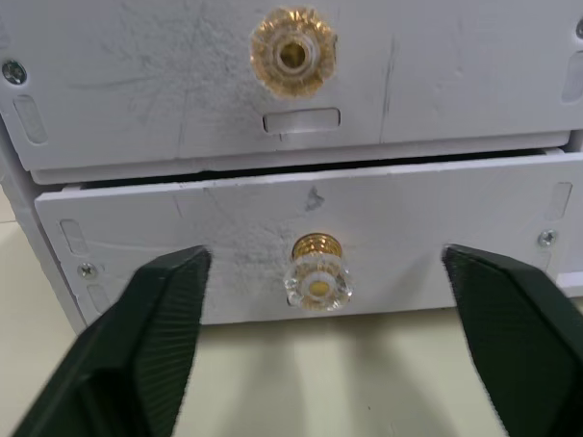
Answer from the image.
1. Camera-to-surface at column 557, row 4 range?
Close to 8.3cm.
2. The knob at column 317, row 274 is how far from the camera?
The knob at column 317, row 274 sits about 9.7cm away.
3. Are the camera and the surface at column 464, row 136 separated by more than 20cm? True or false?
false
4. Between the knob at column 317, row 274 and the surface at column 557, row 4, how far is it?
About 8.3cm.
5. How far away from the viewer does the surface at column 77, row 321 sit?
Roughly 12.1cm.
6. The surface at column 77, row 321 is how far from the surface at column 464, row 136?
approx 12.8cm
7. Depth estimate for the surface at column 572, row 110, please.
About 9.2cm.
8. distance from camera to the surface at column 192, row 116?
9.2cm, roughly.
